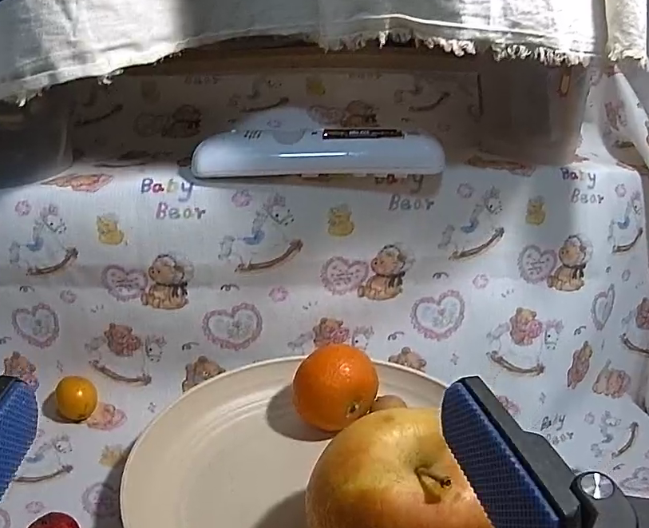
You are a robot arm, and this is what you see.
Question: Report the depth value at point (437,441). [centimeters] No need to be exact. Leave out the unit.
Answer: 18

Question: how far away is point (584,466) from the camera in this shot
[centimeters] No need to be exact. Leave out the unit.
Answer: 28

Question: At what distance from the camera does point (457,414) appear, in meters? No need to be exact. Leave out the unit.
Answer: 0.11

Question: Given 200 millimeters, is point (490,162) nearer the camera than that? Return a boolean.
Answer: false

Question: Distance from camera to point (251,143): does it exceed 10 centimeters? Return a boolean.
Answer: true

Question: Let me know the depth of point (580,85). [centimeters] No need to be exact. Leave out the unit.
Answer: 28

